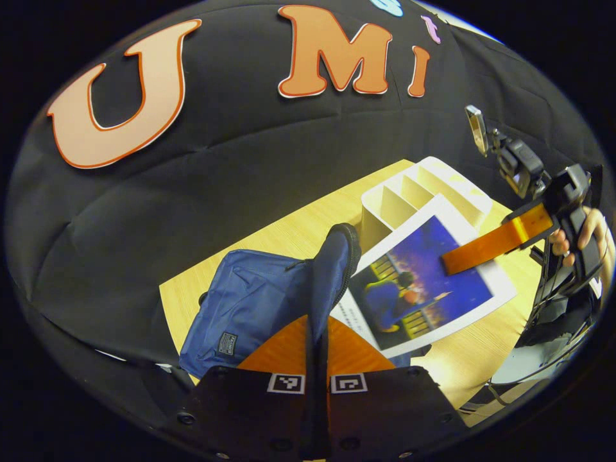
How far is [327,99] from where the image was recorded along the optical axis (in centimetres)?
39.0

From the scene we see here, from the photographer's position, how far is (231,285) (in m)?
0.355

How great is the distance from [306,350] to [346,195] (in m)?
0.654

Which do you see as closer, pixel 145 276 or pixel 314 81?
pixel 314 81

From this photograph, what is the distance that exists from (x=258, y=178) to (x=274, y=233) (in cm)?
20.0

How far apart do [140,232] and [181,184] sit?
163 millimetres

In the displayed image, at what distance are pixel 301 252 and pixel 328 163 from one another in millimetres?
301

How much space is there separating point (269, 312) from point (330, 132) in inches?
19.54

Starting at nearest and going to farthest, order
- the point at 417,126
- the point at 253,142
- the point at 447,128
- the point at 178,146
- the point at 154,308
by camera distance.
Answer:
the point at 178,146
the point at 253,142
the point at 154,308
the point at 417,126
the point at 447,128

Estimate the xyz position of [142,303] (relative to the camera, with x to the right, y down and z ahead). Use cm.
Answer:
(-47.5, 23.4, 41.0)

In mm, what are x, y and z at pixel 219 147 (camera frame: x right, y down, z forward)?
(-172, -184, 344)

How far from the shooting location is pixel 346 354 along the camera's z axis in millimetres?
85

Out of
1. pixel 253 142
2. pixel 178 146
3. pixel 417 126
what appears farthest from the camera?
pixel 417 126

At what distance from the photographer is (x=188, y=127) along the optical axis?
27.0 centimetres

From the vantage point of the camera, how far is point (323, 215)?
63.4cm

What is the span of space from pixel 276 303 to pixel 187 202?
0.995ft

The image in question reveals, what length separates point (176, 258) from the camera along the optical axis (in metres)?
0.464

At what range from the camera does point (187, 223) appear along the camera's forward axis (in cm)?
42.4

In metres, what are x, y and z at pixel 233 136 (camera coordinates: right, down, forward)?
(-0.145, -0.209, 0.344)

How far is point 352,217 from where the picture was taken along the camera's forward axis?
623 mm

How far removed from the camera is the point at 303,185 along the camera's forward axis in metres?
0.577

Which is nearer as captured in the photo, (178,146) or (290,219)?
(178,146)

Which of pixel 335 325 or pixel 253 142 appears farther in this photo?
pixel 253 142
